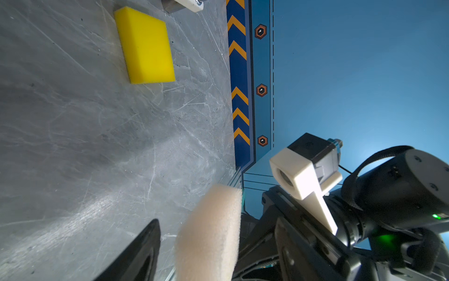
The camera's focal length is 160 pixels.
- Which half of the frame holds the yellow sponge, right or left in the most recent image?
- Left.
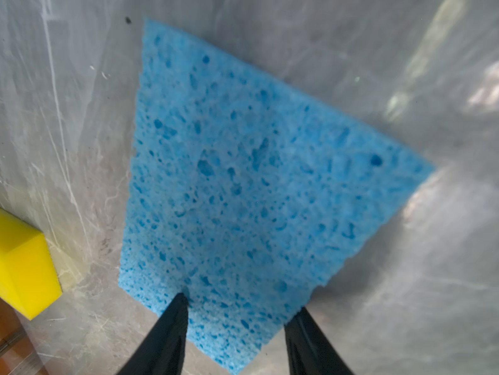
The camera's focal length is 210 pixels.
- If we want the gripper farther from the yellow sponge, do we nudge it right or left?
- Right.
